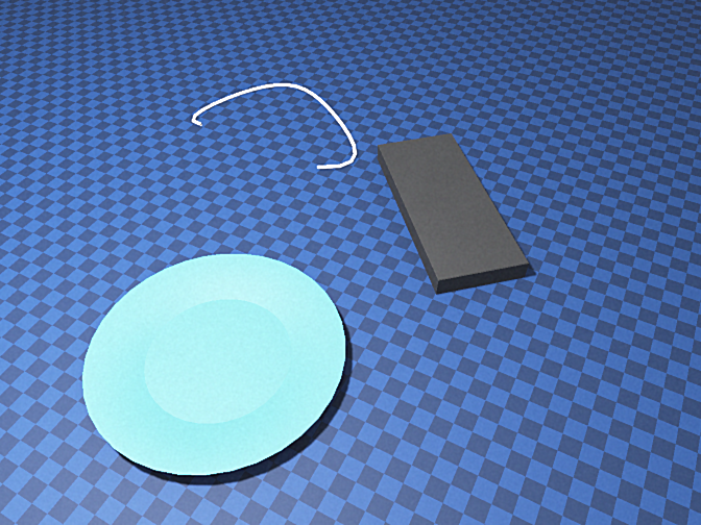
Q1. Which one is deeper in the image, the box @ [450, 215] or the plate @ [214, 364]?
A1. The box.

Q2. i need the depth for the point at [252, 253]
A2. About 655 mm.

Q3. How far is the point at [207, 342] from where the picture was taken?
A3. About 572 mm.

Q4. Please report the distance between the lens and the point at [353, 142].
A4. About 781 mm.

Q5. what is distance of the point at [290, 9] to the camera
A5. About 1045 mm.

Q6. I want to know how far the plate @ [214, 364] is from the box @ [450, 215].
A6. About 297 mm.

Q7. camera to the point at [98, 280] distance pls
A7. About 630 mm.

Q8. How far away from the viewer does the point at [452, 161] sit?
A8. About 721 mm.

